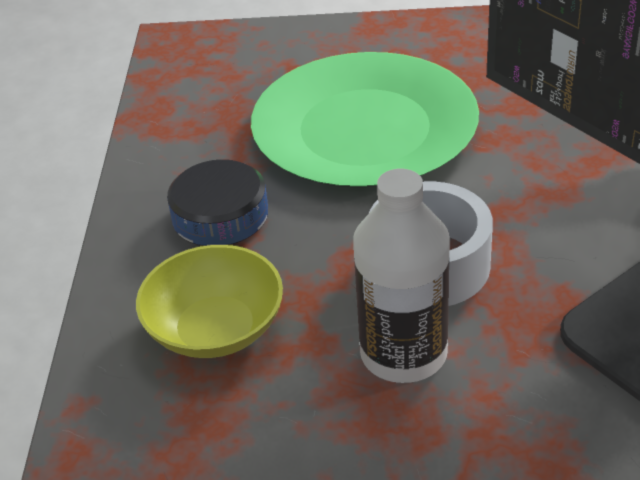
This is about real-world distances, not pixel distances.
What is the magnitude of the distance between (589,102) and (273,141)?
0.33 meters

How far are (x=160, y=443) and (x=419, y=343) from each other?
0.20m

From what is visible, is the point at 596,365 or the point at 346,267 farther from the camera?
the point at 346,267

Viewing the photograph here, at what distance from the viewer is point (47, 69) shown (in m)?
2.53

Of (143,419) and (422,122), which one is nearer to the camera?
(143,419)

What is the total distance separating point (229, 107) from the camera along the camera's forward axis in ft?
3.52

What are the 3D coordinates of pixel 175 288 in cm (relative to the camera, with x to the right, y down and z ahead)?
(-11.6, 3.9, 86.1)

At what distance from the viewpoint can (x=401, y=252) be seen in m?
0.71

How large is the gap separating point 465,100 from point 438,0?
5.542 ft

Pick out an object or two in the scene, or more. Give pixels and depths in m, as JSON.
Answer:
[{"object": "bottle", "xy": [402, 282], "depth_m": 0.724}, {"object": "bowl", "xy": [209, 300], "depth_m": 0.865}]

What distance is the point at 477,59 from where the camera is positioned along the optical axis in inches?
43.56

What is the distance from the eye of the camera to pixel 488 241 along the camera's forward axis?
83.7 centimetres

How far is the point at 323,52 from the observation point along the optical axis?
3.728 feet

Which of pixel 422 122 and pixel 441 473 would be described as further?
pixel 422 122

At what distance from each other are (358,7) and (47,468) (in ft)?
6.71

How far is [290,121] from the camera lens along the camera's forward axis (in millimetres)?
1034

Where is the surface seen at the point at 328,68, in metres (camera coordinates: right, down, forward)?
(0.009, -0.173, 1.086)

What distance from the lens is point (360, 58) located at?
1092 millimetres
